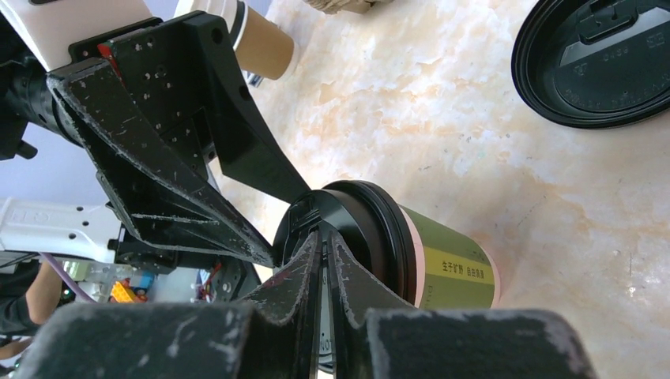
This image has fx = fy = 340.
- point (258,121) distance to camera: 200 mm
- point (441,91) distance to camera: 279 mm
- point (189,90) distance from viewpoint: 191 mm
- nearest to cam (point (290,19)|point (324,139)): Point (324,139)
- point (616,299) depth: 166 mm
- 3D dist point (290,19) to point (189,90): 420 mm
